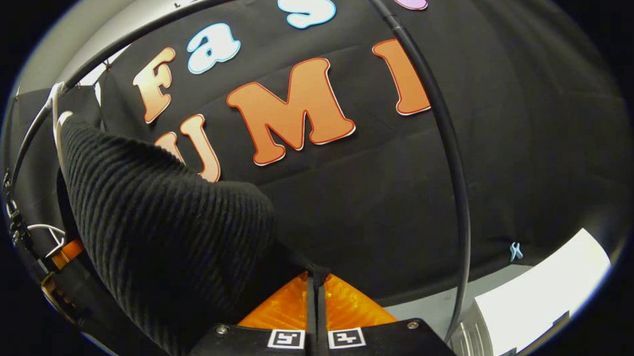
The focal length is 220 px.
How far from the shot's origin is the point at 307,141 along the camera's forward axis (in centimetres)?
72.6

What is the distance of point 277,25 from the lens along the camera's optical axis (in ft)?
1.92

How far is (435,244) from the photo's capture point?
0.88 meters

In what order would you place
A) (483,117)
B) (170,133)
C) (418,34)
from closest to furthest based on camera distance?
(418,34) < (483,117) < (170,133)

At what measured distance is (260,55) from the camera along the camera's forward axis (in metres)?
0.63

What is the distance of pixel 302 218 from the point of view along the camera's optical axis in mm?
843

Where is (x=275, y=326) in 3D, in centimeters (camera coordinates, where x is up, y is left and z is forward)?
(-8.2, 1.9, 7.8)

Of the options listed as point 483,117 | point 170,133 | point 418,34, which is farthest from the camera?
point 170,133

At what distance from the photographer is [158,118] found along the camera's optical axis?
73.5 cm

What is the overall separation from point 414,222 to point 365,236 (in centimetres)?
22.7

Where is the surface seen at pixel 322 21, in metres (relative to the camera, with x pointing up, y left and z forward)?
(0.638, -0.023, 0.569)

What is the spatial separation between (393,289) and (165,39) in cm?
192.9

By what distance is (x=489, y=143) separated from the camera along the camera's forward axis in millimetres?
671

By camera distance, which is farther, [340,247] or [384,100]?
[340,247]

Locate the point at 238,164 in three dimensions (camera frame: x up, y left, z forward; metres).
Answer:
(0.057, 0.302, 0.780)

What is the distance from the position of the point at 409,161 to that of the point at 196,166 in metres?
0.86

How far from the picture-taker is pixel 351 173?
2.502ft

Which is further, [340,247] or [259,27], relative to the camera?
[340,247]

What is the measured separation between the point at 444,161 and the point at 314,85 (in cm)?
58.4

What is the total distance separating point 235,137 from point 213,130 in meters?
0.10

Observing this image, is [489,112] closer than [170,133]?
Yes

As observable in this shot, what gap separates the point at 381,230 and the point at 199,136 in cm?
86.7

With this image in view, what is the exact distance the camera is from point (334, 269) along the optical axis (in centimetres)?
95.2
